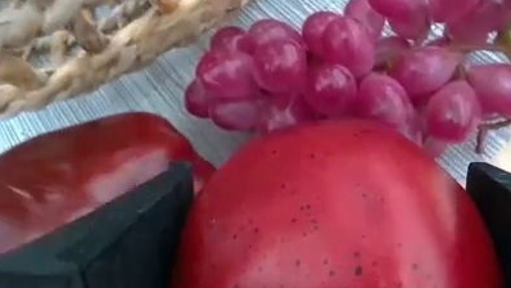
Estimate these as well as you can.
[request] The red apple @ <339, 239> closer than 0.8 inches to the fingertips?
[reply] no
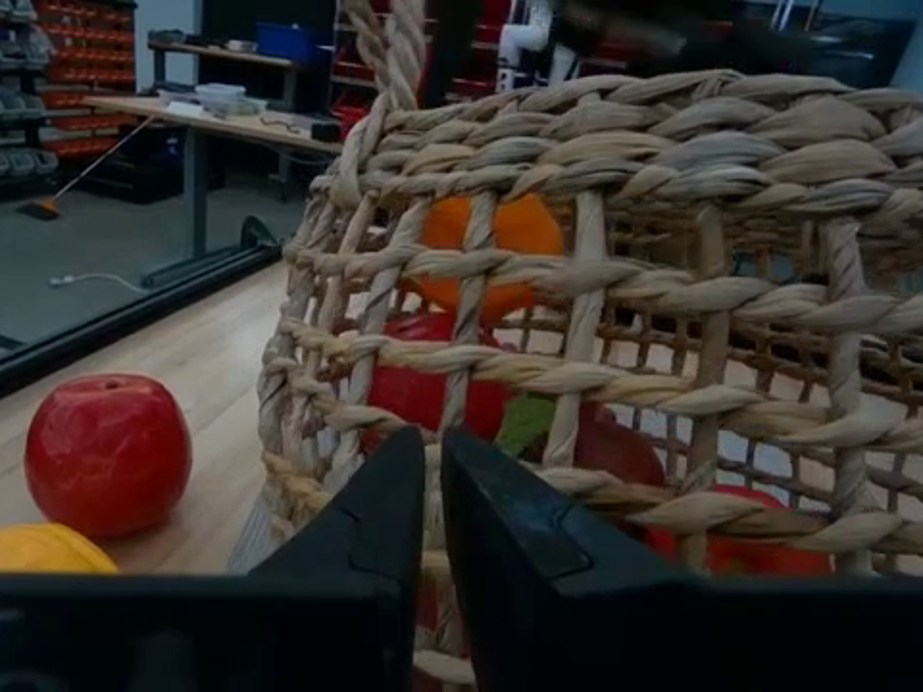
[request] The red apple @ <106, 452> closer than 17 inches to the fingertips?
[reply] yes
